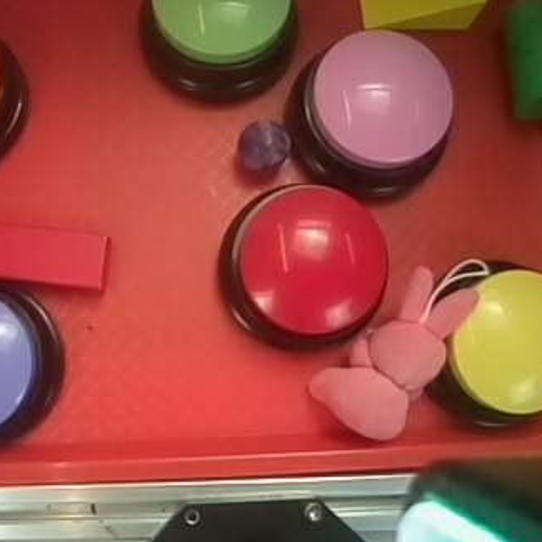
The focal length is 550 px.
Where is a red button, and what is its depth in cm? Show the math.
Location: (309, 260)
Edges: (219, 268), (387, 268)
Apparent size = 387 - 219 = 168 px
Real size ≈ 8.4 cm
Distance from the camera = focal length * real size / apparent size = 550 * 8.4 / 168 = 27.5 cm
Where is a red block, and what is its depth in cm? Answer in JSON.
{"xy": [19, 252], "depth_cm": 27.6}
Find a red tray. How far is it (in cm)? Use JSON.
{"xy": [132, 426], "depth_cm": 29.2}
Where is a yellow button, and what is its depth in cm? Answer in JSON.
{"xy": [519, 341], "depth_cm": 26.6}
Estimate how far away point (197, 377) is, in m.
0.294
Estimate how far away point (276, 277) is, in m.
0.268
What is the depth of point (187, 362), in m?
0.294
